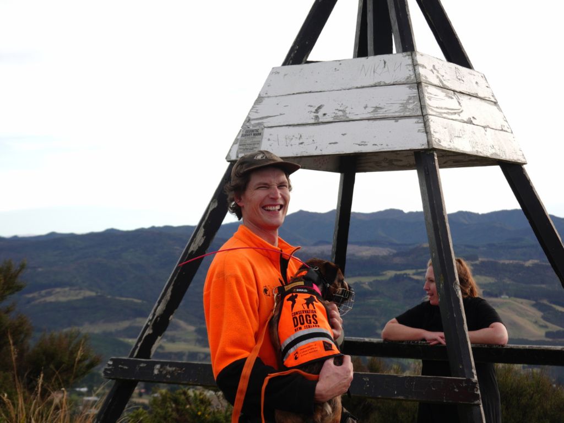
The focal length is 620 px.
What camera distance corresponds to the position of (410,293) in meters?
79.5

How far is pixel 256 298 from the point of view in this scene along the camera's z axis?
7.77 ft

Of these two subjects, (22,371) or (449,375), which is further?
(22,371)

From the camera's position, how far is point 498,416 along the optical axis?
411 cm

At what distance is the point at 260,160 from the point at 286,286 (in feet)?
1.77

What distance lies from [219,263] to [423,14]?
3422 millimetres

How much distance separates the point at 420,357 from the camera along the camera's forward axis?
15.6ft

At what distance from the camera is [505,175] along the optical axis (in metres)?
4.55

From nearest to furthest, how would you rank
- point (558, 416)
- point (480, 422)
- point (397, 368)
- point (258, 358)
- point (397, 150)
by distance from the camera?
point (258, 358) → point (480, 422) → point (397, 150) → point (558, 416) → point (397, 368)

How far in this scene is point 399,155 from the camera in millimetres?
4730

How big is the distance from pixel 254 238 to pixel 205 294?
1.01 feet

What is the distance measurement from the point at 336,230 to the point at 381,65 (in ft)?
6.50

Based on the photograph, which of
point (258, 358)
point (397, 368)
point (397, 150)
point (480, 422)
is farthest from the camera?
point (397, 368)

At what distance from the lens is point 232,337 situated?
226cm

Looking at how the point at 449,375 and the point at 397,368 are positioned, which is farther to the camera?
the point at 397,368

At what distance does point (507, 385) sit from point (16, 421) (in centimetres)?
559

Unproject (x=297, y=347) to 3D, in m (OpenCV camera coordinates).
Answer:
(0.06, 0.49, 2.26)

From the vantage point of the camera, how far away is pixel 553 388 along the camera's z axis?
8047 millimetres

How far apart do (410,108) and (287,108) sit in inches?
33.3

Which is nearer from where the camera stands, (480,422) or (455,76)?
(480,422)

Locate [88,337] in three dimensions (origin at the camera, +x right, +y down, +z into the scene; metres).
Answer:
(-3.25, 2.11, 10.45)

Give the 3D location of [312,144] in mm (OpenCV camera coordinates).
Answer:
(200, -450, 4156)

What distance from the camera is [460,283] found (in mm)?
4375
